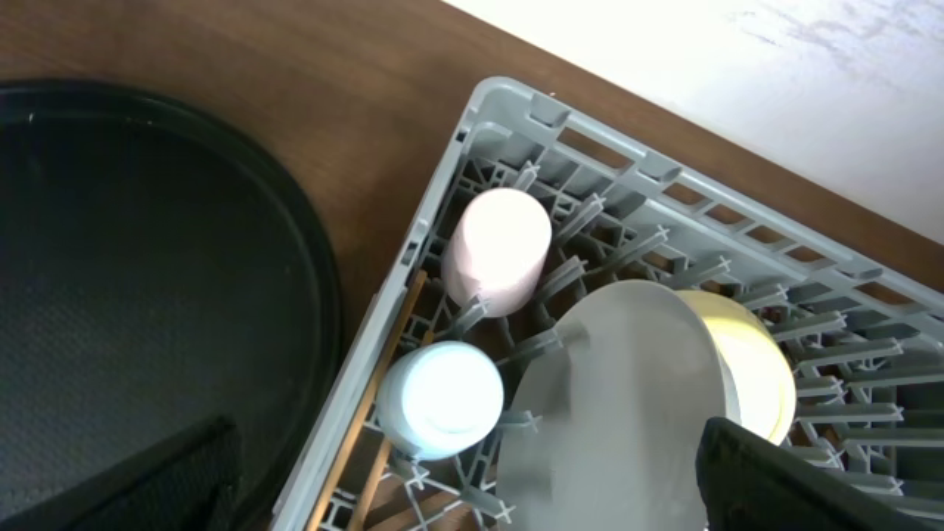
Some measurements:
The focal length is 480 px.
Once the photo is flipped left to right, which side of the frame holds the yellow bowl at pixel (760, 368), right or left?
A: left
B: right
A: left
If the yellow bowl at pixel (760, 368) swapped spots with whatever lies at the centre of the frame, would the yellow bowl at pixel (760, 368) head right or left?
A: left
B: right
A: left
